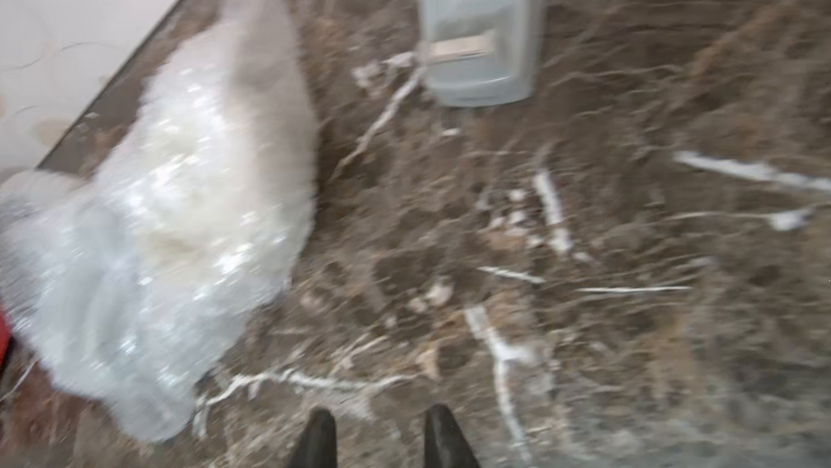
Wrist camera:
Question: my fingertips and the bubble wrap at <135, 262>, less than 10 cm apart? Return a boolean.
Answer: false

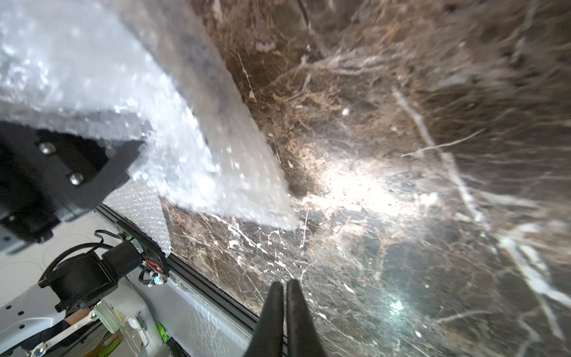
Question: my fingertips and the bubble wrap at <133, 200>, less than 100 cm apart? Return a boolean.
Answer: true

